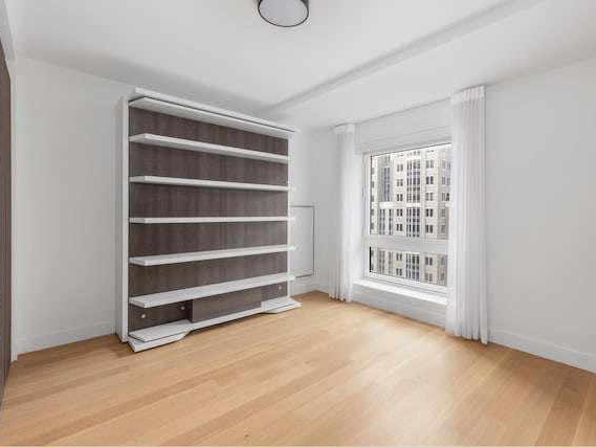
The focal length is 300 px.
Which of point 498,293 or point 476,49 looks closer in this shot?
point 476,49

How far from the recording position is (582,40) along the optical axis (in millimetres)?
1914

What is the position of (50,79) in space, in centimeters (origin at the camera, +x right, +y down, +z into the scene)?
(-205, -120, 262)

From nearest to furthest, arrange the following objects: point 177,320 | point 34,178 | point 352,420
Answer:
point 352,420 < point 34,178 < point 177,320

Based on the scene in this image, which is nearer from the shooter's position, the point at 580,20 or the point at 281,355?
the point at 580,20

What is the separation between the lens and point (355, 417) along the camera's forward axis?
172 cm

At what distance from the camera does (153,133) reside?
2.92 metres

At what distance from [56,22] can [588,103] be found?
376cm

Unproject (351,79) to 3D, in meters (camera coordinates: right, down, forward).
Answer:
(0.48, -1.28, 2.67)

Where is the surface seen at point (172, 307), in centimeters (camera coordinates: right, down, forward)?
(-124, 83, 306)

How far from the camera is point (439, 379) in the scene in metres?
2.08

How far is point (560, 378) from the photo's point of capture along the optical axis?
2077 mm

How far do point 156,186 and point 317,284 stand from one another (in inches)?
102

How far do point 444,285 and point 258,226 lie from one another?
2.22m

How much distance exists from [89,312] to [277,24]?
2.85 meters

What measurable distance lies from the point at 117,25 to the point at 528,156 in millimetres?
3230

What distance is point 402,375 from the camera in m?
2.15

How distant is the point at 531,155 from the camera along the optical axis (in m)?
2.43

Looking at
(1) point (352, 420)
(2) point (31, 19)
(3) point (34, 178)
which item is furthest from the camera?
(3) point (34, 178)

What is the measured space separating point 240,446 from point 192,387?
67 cm

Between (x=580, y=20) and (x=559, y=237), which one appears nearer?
(x=580, y=20)

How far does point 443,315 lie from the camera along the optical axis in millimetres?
3033

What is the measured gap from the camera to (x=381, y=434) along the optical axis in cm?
157
